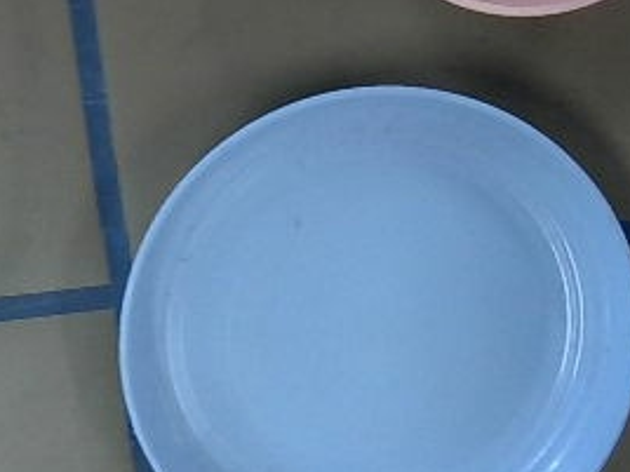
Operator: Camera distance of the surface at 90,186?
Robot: Approximately 426 millimetres.
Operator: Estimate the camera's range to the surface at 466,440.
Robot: The depth is 454 millimetres.
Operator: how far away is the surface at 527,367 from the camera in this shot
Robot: The depth is 450 millimetres.
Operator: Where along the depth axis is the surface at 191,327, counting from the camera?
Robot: It's 432 millimetres away.
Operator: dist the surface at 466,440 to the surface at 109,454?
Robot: Around 148 millimetres.
